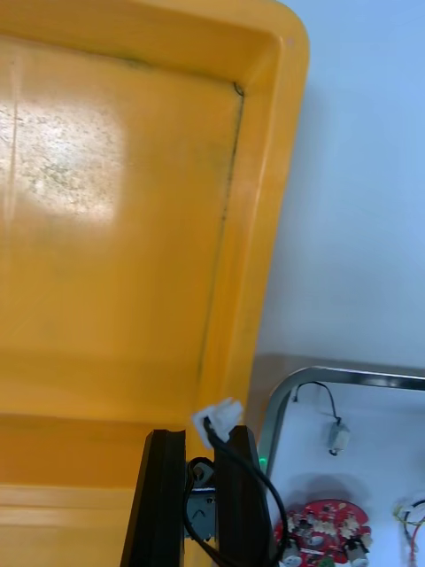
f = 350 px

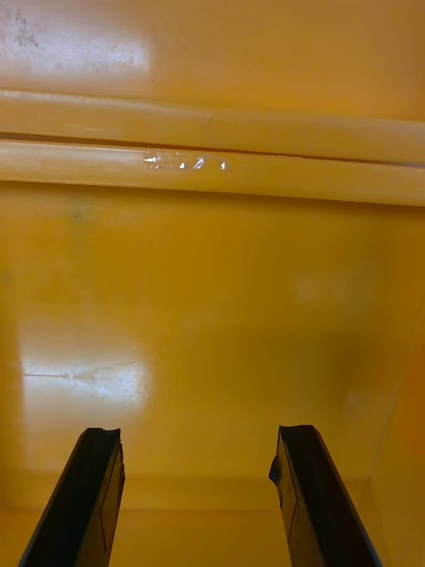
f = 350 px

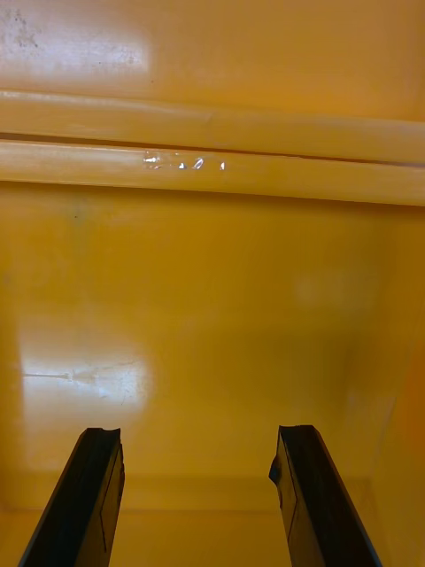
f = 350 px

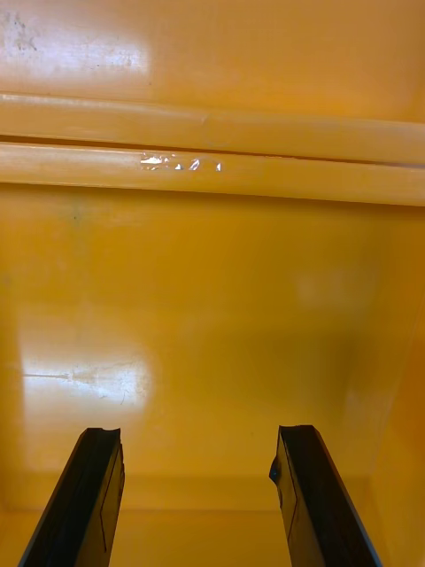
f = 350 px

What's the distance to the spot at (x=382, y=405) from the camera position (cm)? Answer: 25.8 centimeters
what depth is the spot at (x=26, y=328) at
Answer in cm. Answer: 22.9 centimeters
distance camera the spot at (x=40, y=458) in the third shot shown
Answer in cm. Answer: 26.8 centimeters
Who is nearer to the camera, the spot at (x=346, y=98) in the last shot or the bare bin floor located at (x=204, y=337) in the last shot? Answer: the spot at (x=346, y=98) in the last shot
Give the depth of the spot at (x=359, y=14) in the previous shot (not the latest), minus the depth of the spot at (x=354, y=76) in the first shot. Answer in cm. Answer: -8.5 centimeters
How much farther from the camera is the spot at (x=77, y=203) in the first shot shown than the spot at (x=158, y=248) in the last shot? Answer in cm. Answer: 3.6 centimeters
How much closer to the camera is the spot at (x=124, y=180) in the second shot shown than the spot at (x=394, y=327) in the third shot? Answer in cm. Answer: 9.8 centimeters
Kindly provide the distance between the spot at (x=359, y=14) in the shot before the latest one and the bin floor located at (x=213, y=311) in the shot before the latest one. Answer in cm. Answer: 17.7 centimeters
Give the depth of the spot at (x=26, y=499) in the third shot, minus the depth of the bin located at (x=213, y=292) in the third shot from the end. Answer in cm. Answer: 6.2 centimeters
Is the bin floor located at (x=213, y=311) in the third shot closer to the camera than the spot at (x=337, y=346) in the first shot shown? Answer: yes
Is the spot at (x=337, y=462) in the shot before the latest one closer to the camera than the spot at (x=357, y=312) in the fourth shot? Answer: no
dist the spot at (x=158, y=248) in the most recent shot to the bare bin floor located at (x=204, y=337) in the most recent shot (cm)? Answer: 6.8 centimeters
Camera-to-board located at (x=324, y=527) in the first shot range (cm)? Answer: 30.3 centimeters
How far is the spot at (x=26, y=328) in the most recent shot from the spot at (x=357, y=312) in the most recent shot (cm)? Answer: 22.0 centimeters
